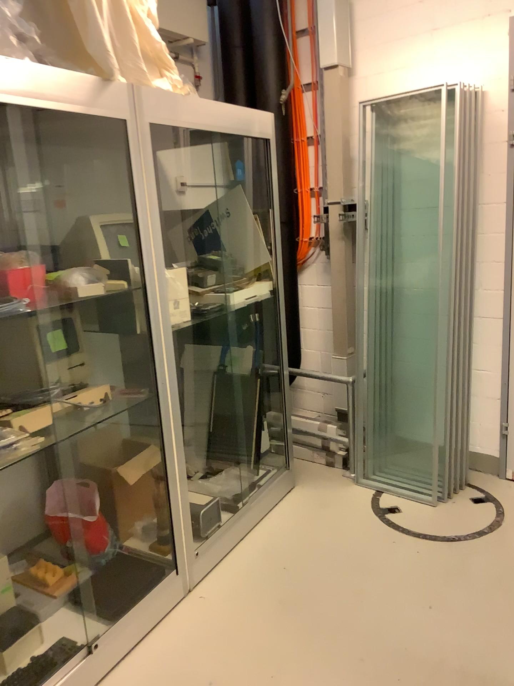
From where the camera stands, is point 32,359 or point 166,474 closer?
point 32,359

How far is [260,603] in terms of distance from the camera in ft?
7.46

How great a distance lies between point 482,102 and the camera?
2.82 metres

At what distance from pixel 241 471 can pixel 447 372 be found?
1.22 meters

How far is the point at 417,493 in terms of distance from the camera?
306 centimetres

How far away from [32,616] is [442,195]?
2512 millimetres

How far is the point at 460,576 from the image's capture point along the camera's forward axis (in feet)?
7.68

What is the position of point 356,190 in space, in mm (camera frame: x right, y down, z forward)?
(576, -834, 3279)

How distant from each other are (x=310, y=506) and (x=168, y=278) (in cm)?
141

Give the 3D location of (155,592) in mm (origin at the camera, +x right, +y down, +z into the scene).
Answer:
(-390, 996, 2215)

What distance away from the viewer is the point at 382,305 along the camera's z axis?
323 centimetres

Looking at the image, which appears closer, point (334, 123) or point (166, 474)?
point (166, 474)

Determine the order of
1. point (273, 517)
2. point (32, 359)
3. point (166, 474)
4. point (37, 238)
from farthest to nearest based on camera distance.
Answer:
point (273, 517), point (37, 238), point (166, 474), point (32, 359)

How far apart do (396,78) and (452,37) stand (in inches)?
13.1

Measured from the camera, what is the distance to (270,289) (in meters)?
3.03

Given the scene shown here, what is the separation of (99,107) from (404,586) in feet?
6.97

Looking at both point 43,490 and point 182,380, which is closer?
point 43,490

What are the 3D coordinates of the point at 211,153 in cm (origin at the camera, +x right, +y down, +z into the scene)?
(-22, -91, 284)

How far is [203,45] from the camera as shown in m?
3.38

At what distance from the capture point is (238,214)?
9.09 ft

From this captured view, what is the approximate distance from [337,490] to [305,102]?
230 centimetres

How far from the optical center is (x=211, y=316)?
3152 millimetres

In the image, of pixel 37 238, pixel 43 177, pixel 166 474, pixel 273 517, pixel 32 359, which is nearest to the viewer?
pixel 32 359
